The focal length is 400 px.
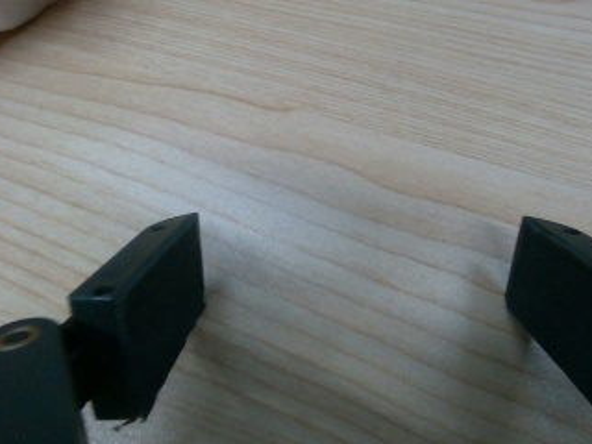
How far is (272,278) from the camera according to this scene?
10.5 centimetres

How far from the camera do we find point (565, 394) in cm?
8.8

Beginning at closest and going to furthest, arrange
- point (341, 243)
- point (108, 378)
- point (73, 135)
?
point (108, 378) < point (341, 243) < point (73, 135)

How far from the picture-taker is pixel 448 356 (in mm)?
94

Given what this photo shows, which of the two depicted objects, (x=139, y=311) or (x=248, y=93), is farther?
(x=248, y=93)

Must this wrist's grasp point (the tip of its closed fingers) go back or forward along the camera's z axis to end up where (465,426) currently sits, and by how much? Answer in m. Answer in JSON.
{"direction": "back", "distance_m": 0.025}

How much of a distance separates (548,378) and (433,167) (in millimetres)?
62

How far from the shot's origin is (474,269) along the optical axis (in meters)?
0.103

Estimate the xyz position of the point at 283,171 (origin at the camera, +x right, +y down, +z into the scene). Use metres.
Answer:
(-0.003, -0.015, 0.121)

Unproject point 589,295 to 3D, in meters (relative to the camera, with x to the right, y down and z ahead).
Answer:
(0.050, 0.012, 0.066)

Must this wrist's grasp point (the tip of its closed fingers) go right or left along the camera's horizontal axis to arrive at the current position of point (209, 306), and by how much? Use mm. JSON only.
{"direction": "left", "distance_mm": 36}

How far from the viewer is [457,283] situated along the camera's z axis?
0.333 feet

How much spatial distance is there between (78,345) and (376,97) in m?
0.110

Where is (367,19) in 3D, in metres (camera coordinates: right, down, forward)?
(0.027, -0.078, 0.152)

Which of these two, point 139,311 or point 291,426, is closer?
point 139,311

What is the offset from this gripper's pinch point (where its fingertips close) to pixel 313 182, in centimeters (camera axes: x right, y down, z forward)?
(-0.9, -1.8, 0.6)

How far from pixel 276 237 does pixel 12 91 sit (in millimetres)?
109

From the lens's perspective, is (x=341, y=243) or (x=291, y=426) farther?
(x=341, y=243)

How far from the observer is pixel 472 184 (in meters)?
0.115

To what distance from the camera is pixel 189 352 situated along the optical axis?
0.097 meters

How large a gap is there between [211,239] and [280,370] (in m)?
0.040

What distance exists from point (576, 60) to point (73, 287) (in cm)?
17.7

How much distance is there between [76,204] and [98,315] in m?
0.069

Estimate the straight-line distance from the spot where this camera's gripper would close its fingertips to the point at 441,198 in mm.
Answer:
30

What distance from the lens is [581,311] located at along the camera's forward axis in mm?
67

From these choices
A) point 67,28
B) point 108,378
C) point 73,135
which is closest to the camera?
point 108,378

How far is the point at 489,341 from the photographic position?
94mm
